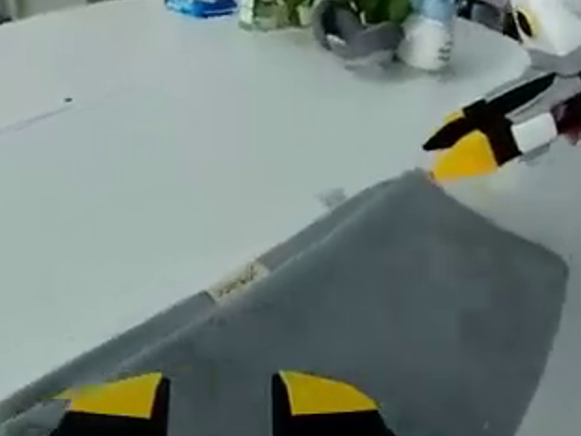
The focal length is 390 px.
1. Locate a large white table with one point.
28,192
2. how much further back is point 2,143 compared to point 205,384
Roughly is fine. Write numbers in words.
one hundred twenty-eight millimetres
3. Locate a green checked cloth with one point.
no green checked cloth in view
